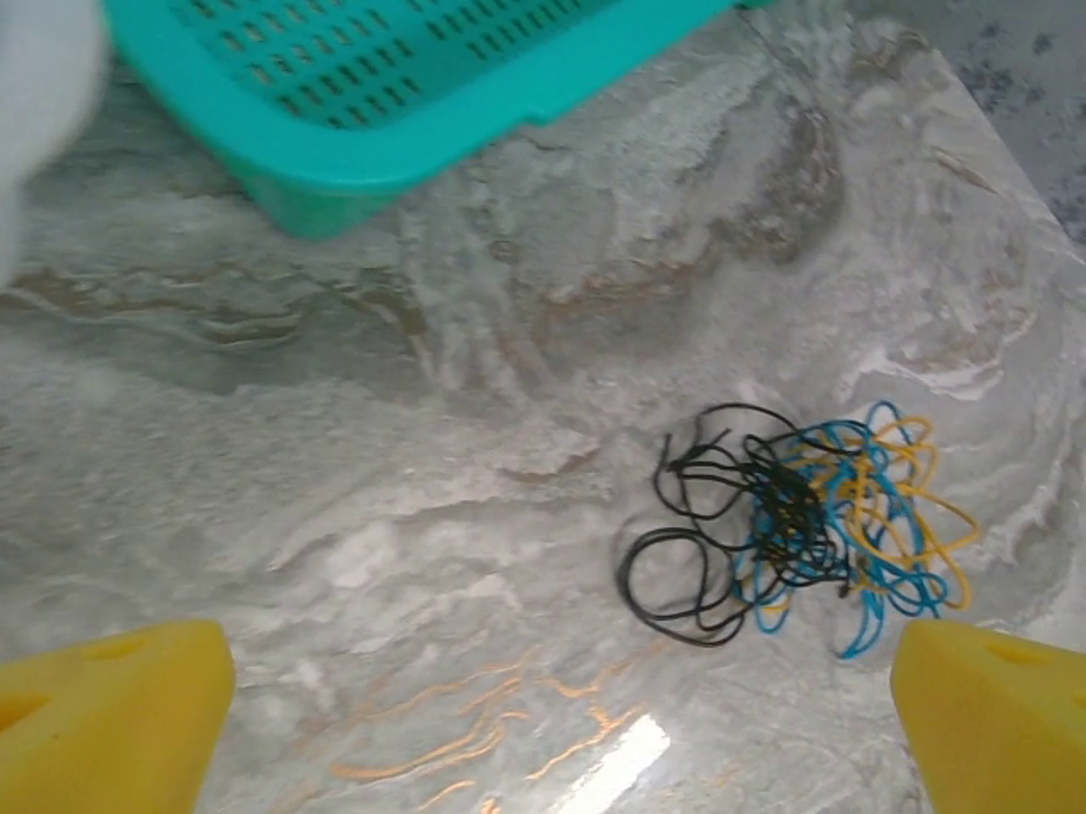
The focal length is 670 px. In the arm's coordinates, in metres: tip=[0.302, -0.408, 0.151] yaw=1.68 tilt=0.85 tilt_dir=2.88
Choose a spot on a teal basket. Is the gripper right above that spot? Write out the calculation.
Teal basket: pixel (333, 102)
Spot straight below the gripper: (404, 644)
Offset right in the image ≈ -0.042 m
Offset up in the image ≈ 0.188 m
Image right, in the arm's axes = (cos(yaw), sin(yaw)) = (cos(1.68), sin(1.68)) = (-0.109, 0.994)
Image up, in the arm's axes = (-sin(yaw), cos(yaw)) = (-0.994, -0.109)
Move = offset right × image right + offset up × image up = -0.042 × (-0.109, 0.994) + 0.188 × (-0.994, -0.109) = (-0.182, -0.062) m
Goal = tip + move = (0.302, -0.408) + (-0.182, -0.062) = (0.120, -0.470) m
Length of the move = √((-0.182)² + (-0.062)²) = 0.192 m
Lined up (within 0.02 m)? 0.192 ≥ 0.02, so no
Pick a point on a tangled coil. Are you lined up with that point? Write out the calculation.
Tangled coil: pixel (827, 492)
Spot straight below the gripper: (404, 644)
Offset right in the image ≈ 0.156 m
Offset up in the image ≈ 0.055 m
Image right, in the arm's axes = (cos(yaw), sin(yaw)) = (cos(1.68), sin(1.68)) = (-0.109, 0.994)
Image up, in the arm's axes = (-sin(yaw), cos(yaw)) = (-0.994, -0.109)
Move = offset right × image right + offset up × image up = 0.156 × (-0.109, 0.994) + 0.055 × (-0.994, -0.109) = (-0.072, 0.149) m
Goal = tip + move = (0.302, -0.408) + (-0.072, 0.149) = (0.230, -0.259) m
Length of the move = √((-0.072)² + 0.149²) = 0.165 m
Lined up (within 0.02 m)? 0.165 ≥ 0.02, so no
